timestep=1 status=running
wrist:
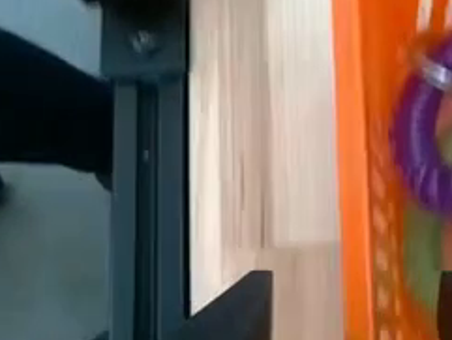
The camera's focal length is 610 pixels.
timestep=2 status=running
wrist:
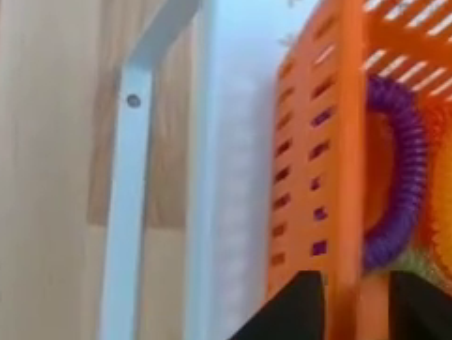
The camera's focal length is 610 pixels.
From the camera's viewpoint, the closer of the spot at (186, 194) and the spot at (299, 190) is the spot at (299, 190).
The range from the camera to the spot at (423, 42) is 16.1 cm.
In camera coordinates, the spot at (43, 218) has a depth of 27.9 cm.
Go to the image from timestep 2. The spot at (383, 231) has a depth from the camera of 15.6 cm.
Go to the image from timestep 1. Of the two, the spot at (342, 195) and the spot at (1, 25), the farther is the spot at (1, 25).
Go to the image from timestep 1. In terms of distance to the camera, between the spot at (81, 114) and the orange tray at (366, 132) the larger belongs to the spot at (81, 114).
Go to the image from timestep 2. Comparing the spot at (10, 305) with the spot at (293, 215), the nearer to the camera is the spot at (293, 215).
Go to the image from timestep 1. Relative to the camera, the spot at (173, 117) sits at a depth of 17.2 cm.
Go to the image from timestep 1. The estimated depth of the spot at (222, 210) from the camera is 16.3 cm.
